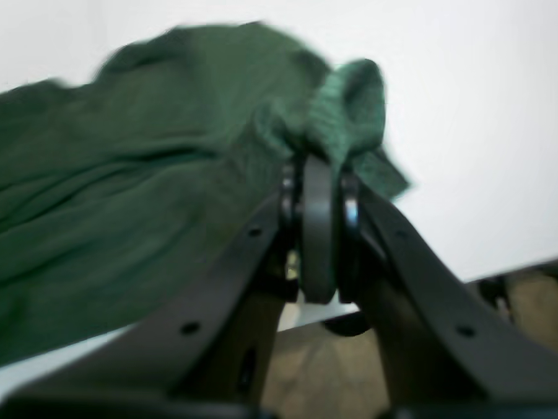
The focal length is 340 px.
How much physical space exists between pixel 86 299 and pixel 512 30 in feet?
1.403

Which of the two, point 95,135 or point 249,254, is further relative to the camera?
point 95,135

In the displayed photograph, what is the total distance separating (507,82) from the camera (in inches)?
11.42

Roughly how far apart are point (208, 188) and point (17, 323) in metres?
0.158

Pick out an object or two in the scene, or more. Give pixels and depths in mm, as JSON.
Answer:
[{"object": "t-shirt", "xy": [116, 172], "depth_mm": 267}]

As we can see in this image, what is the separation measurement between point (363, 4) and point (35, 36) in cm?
25.7

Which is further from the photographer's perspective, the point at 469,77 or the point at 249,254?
the point at 469,77

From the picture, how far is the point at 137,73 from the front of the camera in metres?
0.274

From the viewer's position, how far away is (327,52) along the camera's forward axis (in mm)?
284

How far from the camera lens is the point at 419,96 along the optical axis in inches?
11.24

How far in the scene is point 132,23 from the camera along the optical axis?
0.909 feet

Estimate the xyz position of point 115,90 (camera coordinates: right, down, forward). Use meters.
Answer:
(-0.120, -0.089, 0.273)

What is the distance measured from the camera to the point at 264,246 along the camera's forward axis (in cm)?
8.1

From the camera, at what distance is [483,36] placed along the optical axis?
0.955 ft

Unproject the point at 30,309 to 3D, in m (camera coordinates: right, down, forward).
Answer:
(-0.170, 0.069, 0.260)

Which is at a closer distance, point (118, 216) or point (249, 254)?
point (249, 254)

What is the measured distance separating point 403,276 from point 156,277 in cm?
23.1

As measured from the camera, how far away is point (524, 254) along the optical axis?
0.918 ft
